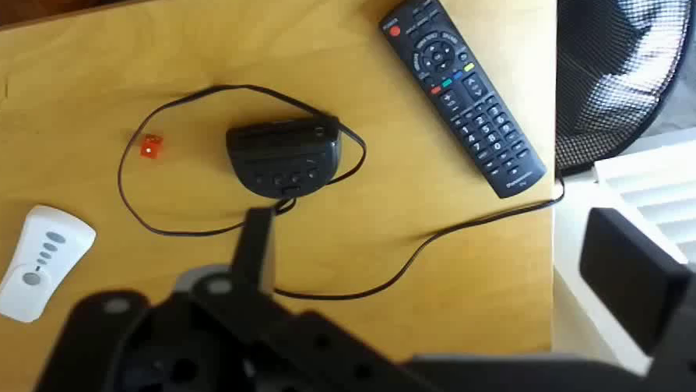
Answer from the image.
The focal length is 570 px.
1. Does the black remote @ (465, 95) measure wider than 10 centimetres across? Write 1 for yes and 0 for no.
0
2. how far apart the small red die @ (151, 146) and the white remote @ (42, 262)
16.2 centimetres
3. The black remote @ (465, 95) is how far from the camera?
50.8 centimetres
